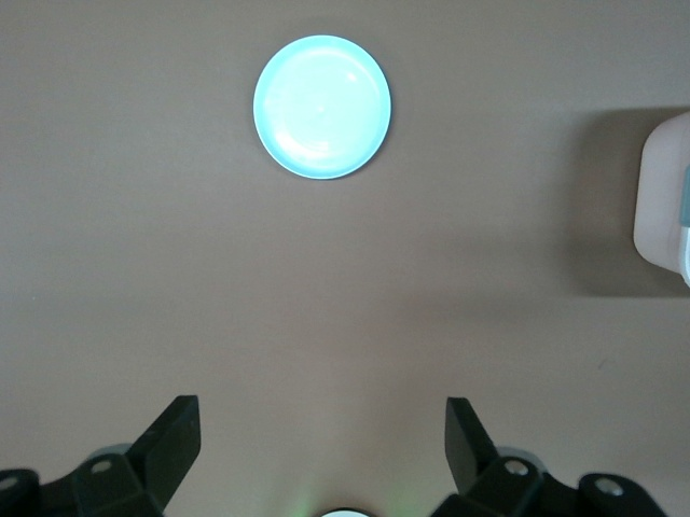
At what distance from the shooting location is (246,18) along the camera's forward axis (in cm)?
56.4

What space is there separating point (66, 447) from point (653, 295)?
0.960 meters

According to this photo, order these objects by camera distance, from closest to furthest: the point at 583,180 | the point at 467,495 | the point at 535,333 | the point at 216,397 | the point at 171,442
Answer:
the point at 467,495 → the point at 171,442 → the point at 583,180 → the point at 535,333 → the point at 216,397

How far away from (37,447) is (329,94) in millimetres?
753

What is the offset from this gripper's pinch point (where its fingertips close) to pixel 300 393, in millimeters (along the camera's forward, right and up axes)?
(492, -65, -143)

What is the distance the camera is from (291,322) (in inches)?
25.05

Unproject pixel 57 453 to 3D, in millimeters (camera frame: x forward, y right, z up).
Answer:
(704, -494, -325)

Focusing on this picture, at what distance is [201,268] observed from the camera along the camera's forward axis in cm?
63.0

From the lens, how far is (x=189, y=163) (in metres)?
0.603

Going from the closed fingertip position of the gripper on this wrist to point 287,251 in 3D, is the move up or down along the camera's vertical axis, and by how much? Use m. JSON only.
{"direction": "up", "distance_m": 0.079}

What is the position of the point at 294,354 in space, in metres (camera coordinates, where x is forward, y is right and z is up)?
(0.645, -0.083, -0.142)

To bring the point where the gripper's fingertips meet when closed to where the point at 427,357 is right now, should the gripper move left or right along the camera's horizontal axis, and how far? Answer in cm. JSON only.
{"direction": "right", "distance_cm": 13.0}

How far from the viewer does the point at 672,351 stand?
607 millimetres

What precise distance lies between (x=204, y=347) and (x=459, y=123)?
1.655 ft

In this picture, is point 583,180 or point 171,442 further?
point 583,180

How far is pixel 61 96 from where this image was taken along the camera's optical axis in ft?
1.960

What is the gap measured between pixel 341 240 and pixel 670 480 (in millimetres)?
629

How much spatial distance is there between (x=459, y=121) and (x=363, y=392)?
0.424 metres

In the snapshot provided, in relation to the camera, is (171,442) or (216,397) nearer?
(171,442)

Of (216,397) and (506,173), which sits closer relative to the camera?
(506,173)

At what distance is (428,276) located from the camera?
61.1 centimetres

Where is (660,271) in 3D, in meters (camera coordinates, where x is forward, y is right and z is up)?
(0.588, 0.443, -0.013)

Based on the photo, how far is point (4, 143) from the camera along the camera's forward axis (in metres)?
0.615

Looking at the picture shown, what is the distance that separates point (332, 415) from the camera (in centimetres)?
65.9

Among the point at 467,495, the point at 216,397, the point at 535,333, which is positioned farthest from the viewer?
the point at 216,397

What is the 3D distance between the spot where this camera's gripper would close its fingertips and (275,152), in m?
0.476

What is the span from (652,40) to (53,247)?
0.895 meters
